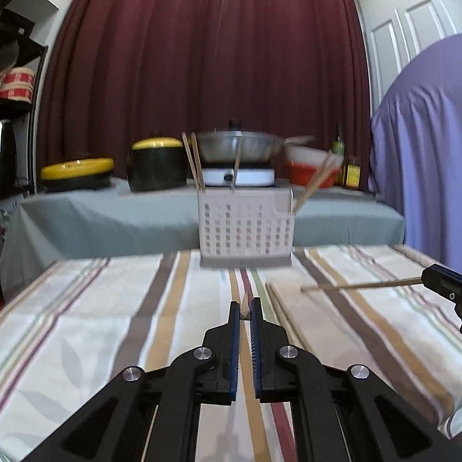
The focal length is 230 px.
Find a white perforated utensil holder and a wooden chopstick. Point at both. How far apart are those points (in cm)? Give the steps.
White perforated utensil holder: pixel (246, 228), depth: about 42.0 cm
Wooden chopstick: pixel (323, 287), depth: about 37.9 cm
Gap across the image: about 17.0 cm
Depth gap = 42.0 - 37.9 = 4.1 cm
Distance = sqrt(gap across the image^2 + depth gap^2) = sqrt(17.0^2 + 4.1^2) = 17.5 cm
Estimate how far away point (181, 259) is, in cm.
47.6
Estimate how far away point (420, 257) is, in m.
0.51
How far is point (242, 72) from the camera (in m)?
0.84
